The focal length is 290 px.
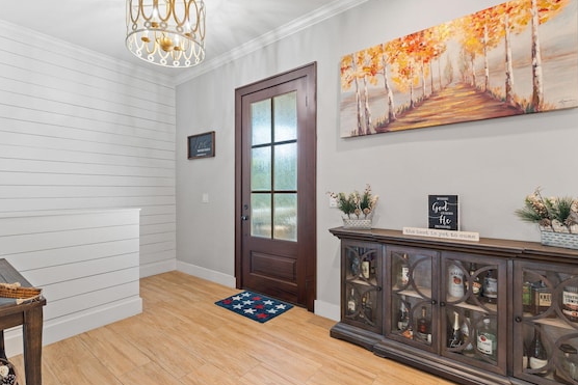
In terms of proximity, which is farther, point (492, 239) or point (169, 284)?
point (169, 284)

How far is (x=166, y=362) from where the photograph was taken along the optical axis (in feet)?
6.58

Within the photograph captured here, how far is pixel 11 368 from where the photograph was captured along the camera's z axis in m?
1.31

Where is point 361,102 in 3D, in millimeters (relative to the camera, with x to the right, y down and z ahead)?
(619, -783, 2607)

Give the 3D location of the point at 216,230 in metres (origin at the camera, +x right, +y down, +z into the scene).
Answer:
(-0.96, 0.51, 3.79)

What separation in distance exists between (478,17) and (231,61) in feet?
8.49

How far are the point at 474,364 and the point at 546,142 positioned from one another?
1447mm

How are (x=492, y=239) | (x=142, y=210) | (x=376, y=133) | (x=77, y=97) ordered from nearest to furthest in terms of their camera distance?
(x=492, y=239), (x=376, y=133), (x=77, y=97), (x=142, y=210)

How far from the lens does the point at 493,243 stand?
187 centimetres

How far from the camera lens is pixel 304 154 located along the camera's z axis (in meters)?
2.99

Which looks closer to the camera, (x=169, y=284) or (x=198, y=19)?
(x=198, y=19)

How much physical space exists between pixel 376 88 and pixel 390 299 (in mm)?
1688

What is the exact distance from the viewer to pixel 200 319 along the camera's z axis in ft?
8.81

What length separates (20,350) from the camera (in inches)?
80.7

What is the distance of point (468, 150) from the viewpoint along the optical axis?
2.18 meters

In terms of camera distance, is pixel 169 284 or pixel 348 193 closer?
pixel 348 193

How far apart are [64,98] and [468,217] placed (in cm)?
422

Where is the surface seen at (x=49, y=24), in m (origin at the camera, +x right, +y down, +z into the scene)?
(-2.46, -1.73, 2.90)

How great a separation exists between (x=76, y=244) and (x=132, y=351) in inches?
39.9

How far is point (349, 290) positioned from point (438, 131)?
1.41 metres

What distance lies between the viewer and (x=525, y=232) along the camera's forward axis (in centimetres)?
197

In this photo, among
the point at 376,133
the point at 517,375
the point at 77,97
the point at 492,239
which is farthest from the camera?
the point at 77,97

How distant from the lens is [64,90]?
3.27 metres
